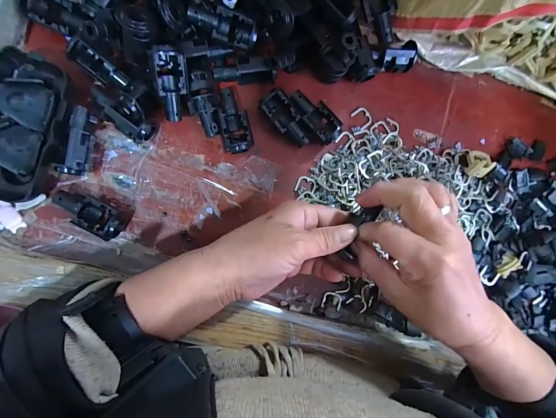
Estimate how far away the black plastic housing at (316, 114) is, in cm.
26.2
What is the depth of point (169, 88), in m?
0.214
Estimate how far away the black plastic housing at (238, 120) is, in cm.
25.4
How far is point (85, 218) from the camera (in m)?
0.222
